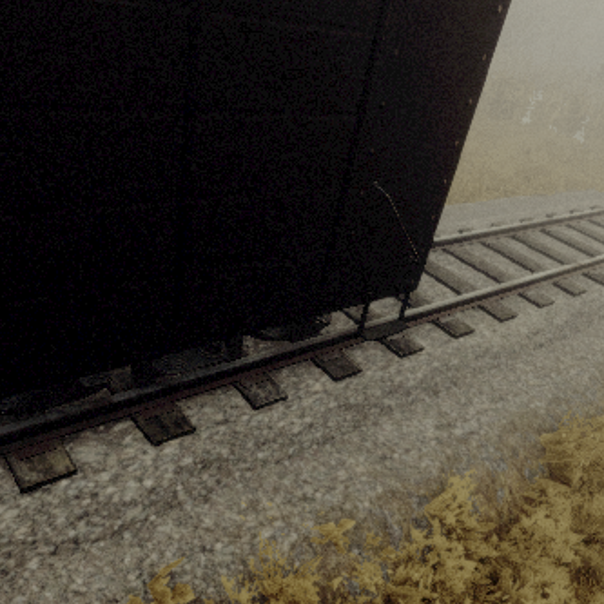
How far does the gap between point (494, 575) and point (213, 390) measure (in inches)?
124

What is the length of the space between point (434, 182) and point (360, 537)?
10.2ft

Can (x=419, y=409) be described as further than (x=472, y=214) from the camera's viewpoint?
No

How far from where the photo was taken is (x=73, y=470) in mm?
4498

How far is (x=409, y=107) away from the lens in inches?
176

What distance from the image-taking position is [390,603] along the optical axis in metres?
4.58

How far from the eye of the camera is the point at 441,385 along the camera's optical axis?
6.64 meters

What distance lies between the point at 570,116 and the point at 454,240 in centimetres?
1844

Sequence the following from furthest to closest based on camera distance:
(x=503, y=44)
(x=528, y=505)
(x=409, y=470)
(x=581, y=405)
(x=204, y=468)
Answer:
(x=503, y=44)
(x=581, y=405)
(x=528, y=505)
(x=409, y=470)
(x=204, y=468)

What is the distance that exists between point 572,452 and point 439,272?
3.65 metres

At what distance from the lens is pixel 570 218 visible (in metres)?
12.4

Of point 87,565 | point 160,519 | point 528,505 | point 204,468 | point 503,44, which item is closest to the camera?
point 87,565

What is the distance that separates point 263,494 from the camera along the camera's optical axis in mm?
4854

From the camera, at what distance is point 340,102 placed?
4030 mm

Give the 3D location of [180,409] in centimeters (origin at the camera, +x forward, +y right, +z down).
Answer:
(538, -112, 102)

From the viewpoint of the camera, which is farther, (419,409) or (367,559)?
(419,409)

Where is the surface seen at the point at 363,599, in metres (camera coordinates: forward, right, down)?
(4.15, 0.46, 2.24)

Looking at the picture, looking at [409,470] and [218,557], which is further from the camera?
[409,470]

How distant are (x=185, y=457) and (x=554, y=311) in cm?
622

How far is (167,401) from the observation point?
5.34 m

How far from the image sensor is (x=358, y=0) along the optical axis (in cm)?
373

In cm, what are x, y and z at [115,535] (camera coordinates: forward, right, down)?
(428, -139, 177)
